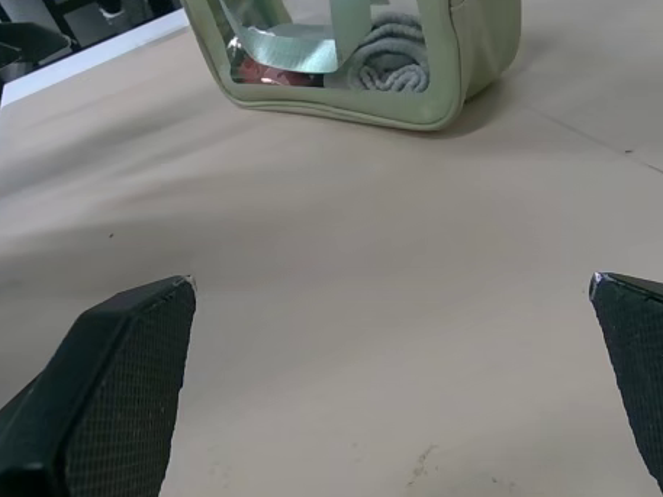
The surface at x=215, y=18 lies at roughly 438 millimetres from the camera.
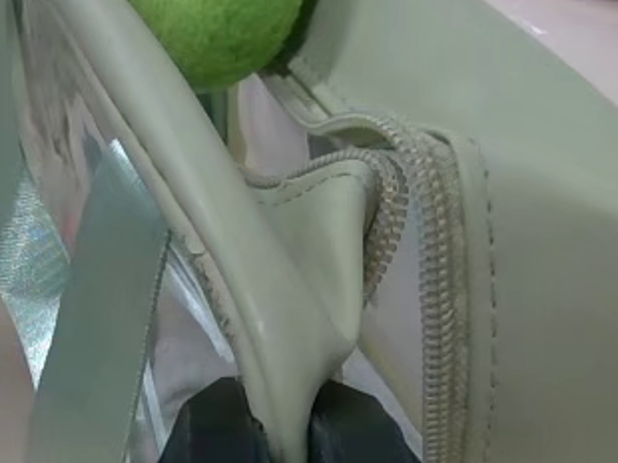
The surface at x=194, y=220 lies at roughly 93 millimetres from the camera.
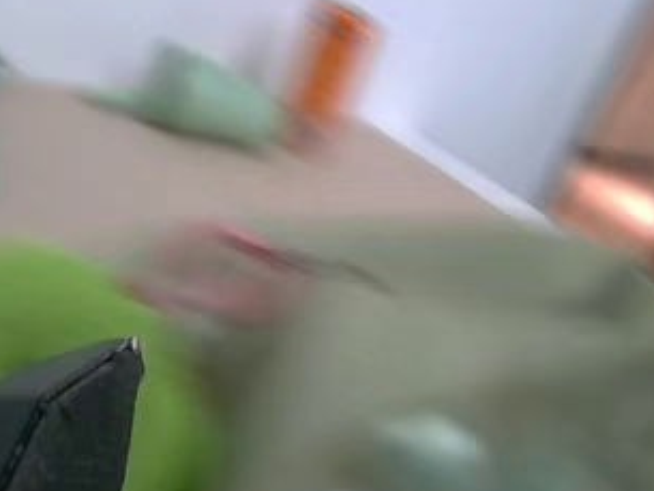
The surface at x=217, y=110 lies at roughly 753 millimetres from the camera.
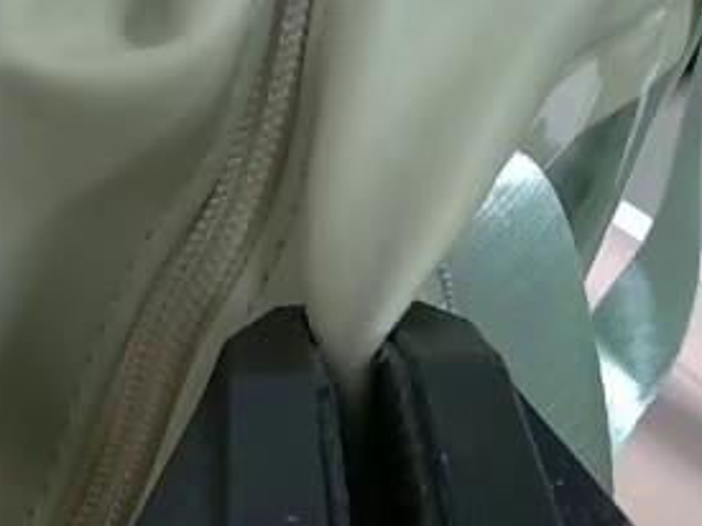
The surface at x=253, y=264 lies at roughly 102 millimetres from the camera.
